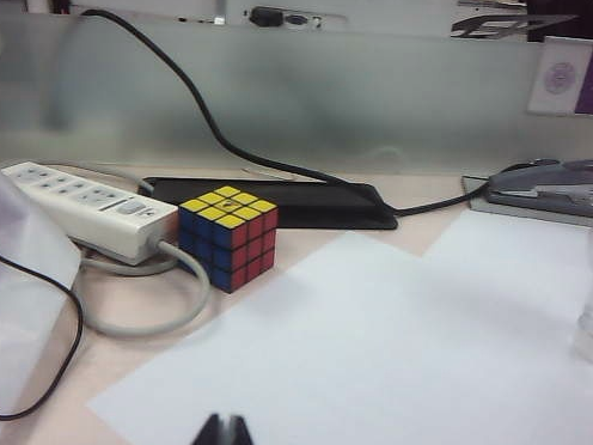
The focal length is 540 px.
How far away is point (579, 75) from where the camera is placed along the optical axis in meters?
0.637

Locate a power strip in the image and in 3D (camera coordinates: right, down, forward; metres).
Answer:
(103,209), at (-0.156, -0.010, 0.433)

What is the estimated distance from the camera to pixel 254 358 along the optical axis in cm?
35.7

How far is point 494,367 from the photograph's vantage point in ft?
1.218

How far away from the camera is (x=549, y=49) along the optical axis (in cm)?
61.9

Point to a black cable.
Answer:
[205,113]

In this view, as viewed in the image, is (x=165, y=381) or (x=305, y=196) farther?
(x=305, y=196)

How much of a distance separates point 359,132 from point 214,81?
18.1 cm

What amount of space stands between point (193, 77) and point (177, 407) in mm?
385

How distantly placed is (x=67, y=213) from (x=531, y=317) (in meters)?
0.376

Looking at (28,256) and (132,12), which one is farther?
(132,12)

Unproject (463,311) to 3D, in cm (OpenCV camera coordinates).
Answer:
(12.8, 6.9, 42.6)

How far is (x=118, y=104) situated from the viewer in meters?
0.598

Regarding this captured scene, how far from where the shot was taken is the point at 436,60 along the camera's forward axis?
2.024 ft

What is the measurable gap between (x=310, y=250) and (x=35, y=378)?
0.246 meters

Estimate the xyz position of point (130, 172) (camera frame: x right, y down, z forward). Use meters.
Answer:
(-0.188, -0.057, 0.611)

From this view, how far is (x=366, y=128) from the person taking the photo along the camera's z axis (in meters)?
0.648

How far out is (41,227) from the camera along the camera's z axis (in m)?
0.382

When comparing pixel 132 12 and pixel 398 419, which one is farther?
pixel 132 12
